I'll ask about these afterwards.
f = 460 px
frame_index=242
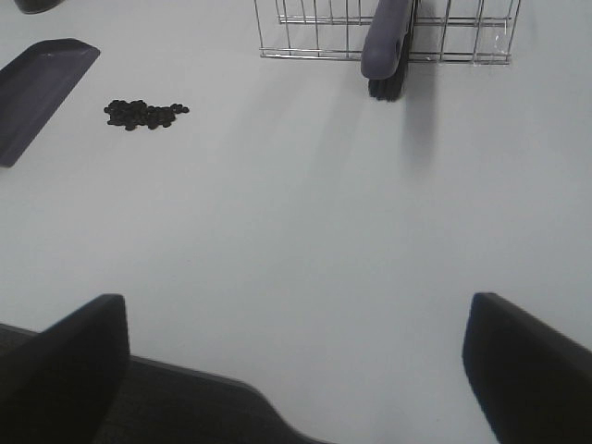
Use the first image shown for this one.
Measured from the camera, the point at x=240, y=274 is 39.3 cm away.
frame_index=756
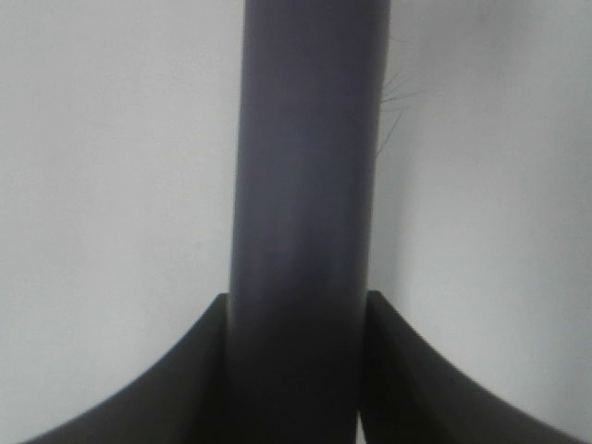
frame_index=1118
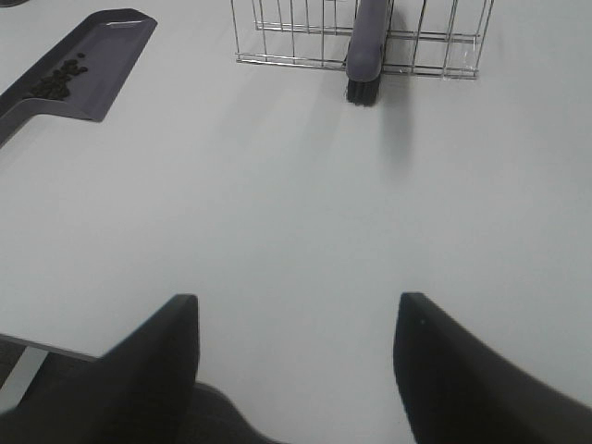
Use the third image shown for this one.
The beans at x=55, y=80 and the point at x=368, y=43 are 41.3 cm apart.
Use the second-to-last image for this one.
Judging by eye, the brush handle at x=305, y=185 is 8.8 cm from the camera.
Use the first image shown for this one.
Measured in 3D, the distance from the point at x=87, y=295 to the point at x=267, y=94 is 29.2 cm.
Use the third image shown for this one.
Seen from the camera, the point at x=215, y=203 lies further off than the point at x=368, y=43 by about 7.1 cm.
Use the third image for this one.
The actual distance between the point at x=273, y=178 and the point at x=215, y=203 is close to 6.3 cm.
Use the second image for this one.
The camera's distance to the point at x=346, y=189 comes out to 9.0 cm.
